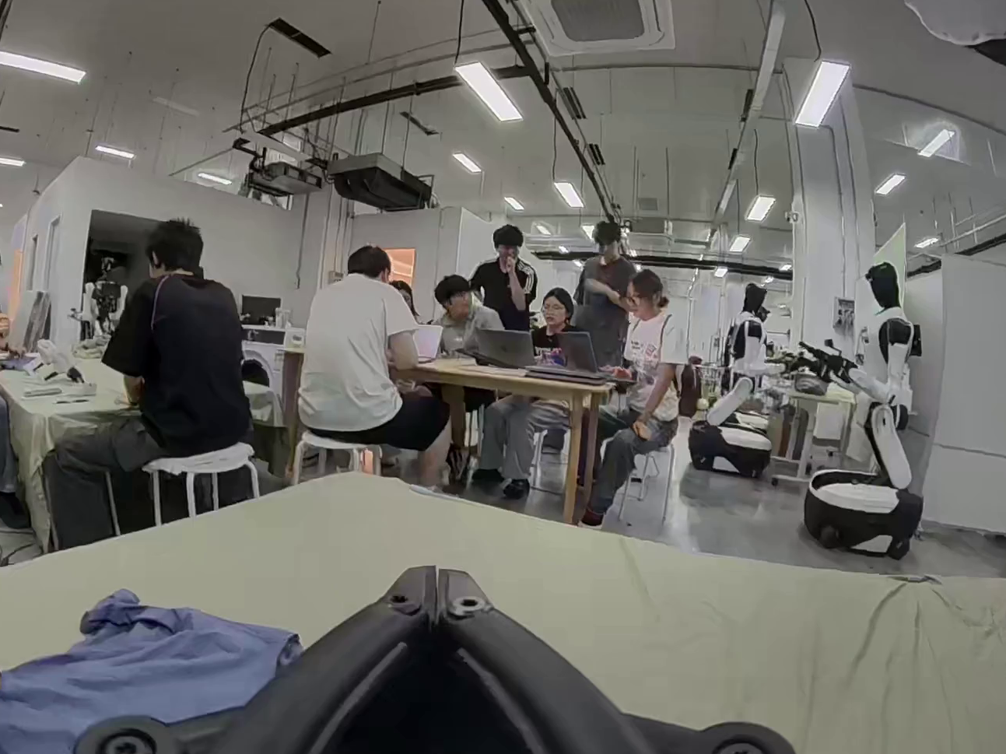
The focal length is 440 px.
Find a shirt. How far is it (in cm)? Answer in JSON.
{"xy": [347, 392], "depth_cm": 159.4}
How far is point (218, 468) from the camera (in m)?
1.226
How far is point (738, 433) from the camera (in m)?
3.015
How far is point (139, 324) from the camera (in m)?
1.095
